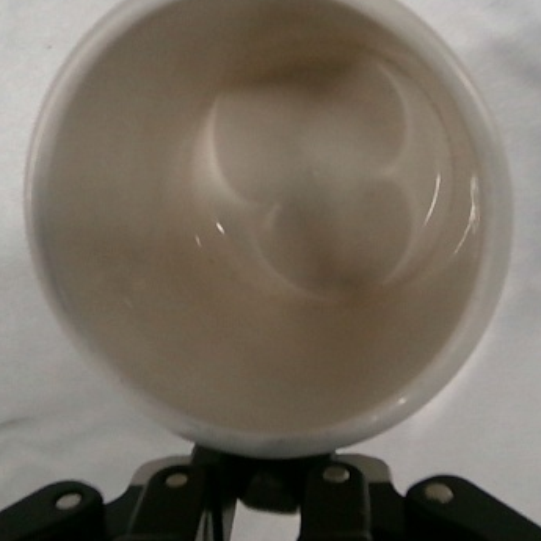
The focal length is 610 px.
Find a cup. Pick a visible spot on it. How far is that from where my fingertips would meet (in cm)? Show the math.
Where the fingertips would meet: pixel (270, 425), depth ≈ 16.4 cm
Cup: pixel (270, 206), depth ≈ 18.0 cm
Forward = object depth - fingertip depth = 18.0 - 16.4 = 1.6 cm
Right of the fingertips ≈ -0.1 cm
Down from the fingertips ≈ -5.9 cm
Total distance = sqrt(forward^2 + right^2 + down^2) = sqrt(1.6^2 + (-0.1)^2 + (-5.9)^2) = 6.1 cm
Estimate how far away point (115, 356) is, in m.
0.12
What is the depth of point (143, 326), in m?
0.13
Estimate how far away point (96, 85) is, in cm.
11.7
